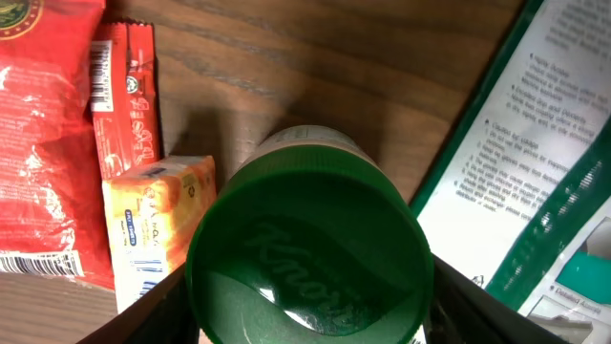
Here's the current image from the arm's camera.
* **depth gap the surface at [15, 309] vs the surface at [467, 85] (mm):** 32
* **depth to the surface at [531, 193] (mm):** 149
* **straight-line distance the surface at [531, 193] to the surface at [15, 309] (mm):** 291
* **the surface at [46, 310]-the surface at [258, 140] closer to camera:** surface at [258, 140]
* **the surface at [373, 153] depth value (mm):** 157
